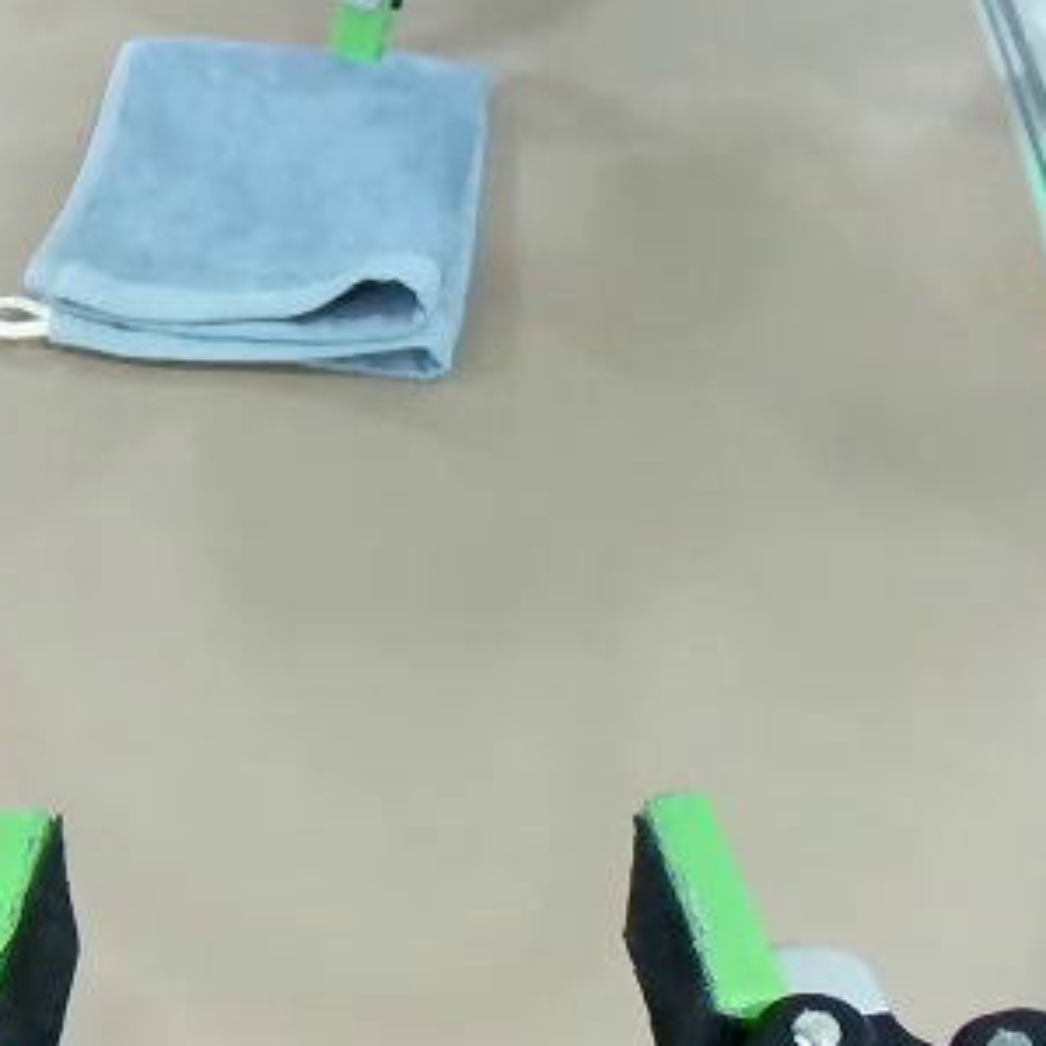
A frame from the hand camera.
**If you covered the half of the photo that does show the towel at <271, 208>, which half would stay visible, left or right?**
Right.

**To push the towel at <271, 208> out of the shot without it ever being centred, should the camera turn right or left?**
Right.

